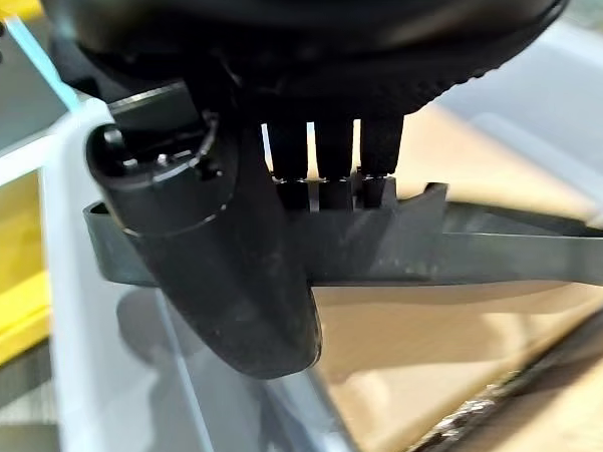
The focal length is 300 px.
Query: what is distance of the spot at (155,123) to the camera
Result: 0.05 m
Query: Report the depth value at the spot at (184,313).
Result: 0.07 m
Query: distance camera the spot at (390,260)
Result: 0.08 m
Query: How far off is the spot at (184,313) from the spot at (347,8)?
Result: 0.06 m
Query: The spot at (347,8) or the spot at (324,241), farther from camera?
Result: the spot at (324,241)
